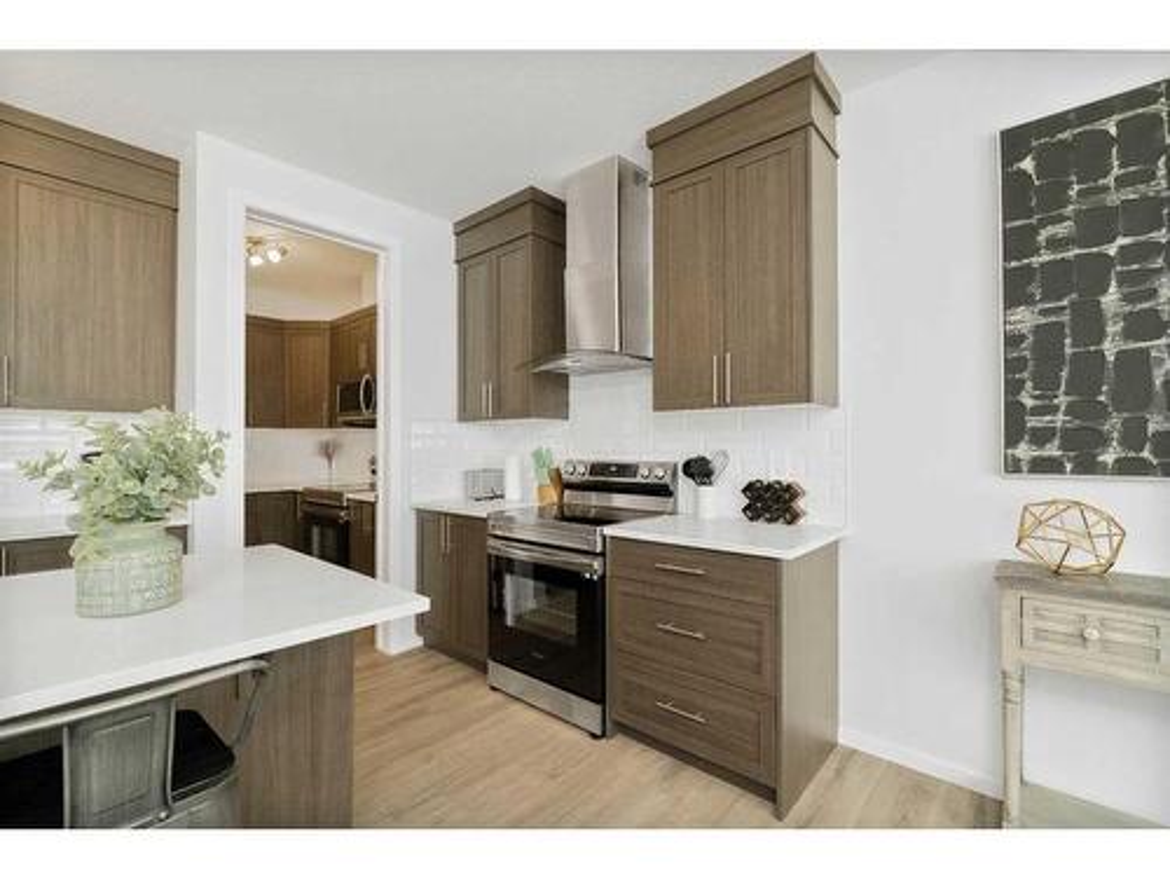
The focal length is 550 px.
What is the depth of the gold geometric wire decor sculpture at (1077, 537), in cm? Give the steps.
Opposite edges: (1016, 537), (1126, 537)
True size: about 33.0 cm
Apparent size = 1126 - 1016 = 110 px
Depth = focal length * true size / apparent size = 550 * 33.0 / 110 = 165.0 cm
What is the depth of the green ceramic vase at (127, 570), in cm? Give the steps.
Opposite edges: (73, 570), (183, 570)
True size: about 21.6 cm
Apparent size = 183 - 73 = 110 px
Depth = focal length * true size / apparent size = 550 * 21.6 / 110 = 108.0 cm
